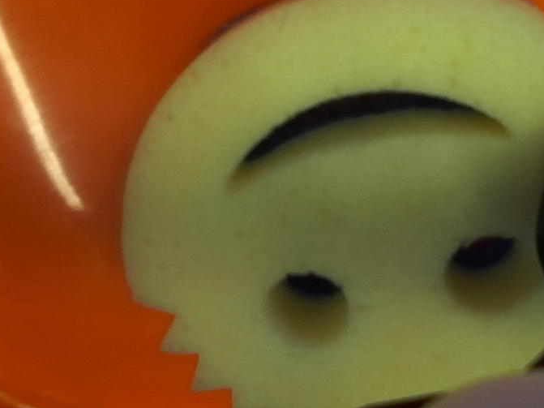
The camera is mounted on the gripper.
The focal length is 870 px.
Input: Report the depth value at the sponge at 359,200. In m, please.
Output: 0.164 m.
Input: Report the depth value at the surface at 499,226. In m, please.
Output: 0.165 m.
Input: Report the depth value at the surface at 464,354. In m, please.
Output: 0.179 m.
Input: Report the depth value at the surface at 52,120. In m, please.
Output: 0.202 m.
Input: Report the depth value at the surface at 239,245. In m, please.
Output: 0.169 m.
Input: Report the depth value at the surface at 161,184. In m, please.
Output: 0.164 m.
